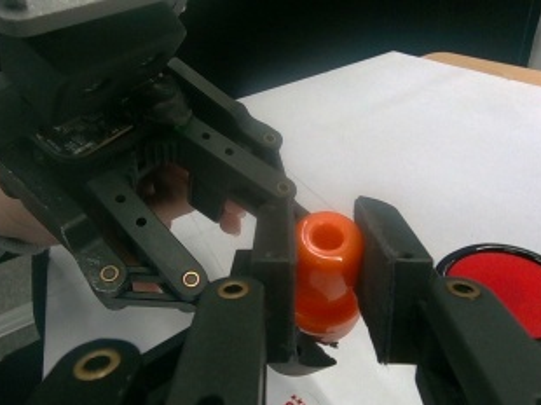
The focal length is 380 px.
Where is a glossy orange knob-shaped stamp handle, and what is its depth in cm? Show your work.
Position in the image: (328, 234)
Edge pixels: (327, 341), (330, 212)
Span in the image = √((330 − 327)² + (341 − 212)²) = 129 px
Real span ≈ 3.4 cm
Distance = focal length × real span / span in the image = 380 × 3.4 / 129 = 10.0 cm
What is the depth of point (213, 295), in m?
0.064
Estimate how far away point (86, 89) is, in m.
0.097
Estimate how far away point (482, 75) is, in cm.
45.0
